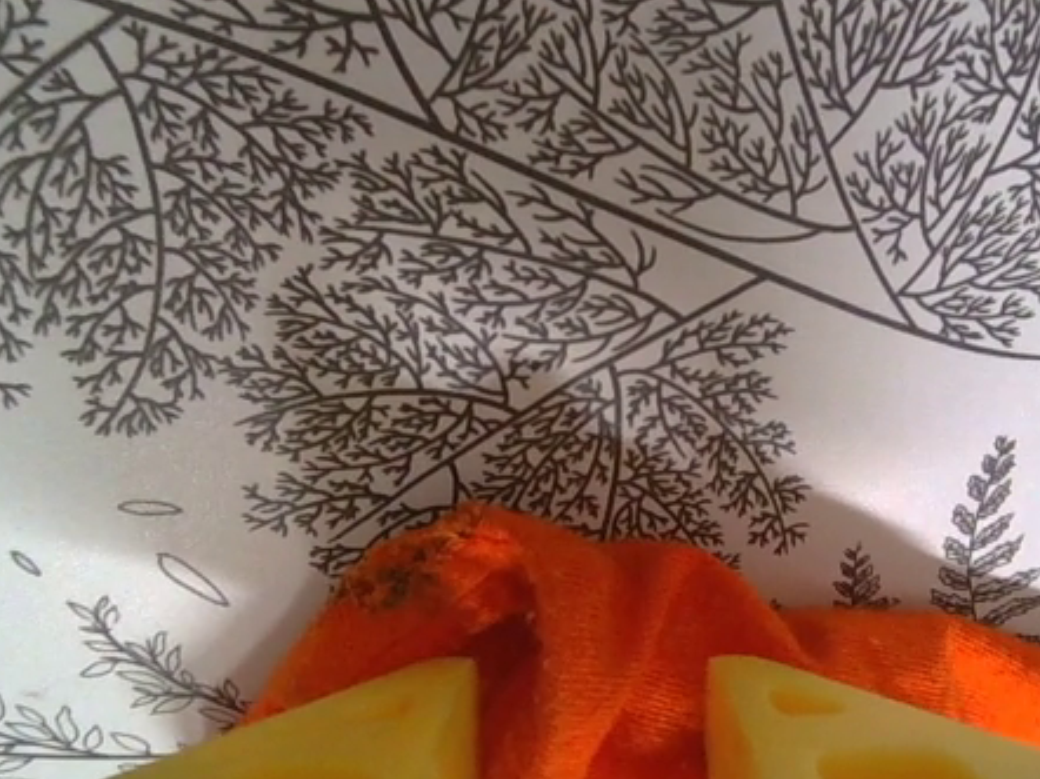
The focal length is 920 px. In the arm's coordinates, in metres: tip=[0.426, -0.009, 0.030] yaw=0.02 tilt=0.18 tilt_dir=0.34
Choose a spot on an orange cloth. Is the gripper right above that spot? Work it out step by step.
Orange cloth: pixel (594, 641)
Spot straight below the gripper: (595, 696)
Offset right in the image ≈ -0.002 m
Offset up in the image ≈ 0.012 m
Image right, in the arm's axes = (cos(yaw), sin(yaw)) = (cos(0.02), sin(0.02)) = (1.000, 0.020)
Image up, in the arm's axes = (-sin(yaw), cos(yaw)) = (-0.020, 1.000)
Move = offset right * image right + offset up * image up = -0.002 * (1.000, 0.020) + 0.012 * (-0.020, 1.000) = (-0.002, 0.012) m
Goal = tip + move = (0.426, -0.009) + (-0.002, 0.012) = (0.424, 0.003) m
Length of the move = sqrt((-0.002)^2 + 0.012^2) = 0.012 m
Lined up (within 0.02 m)? 0.012 < 0.02, so yes
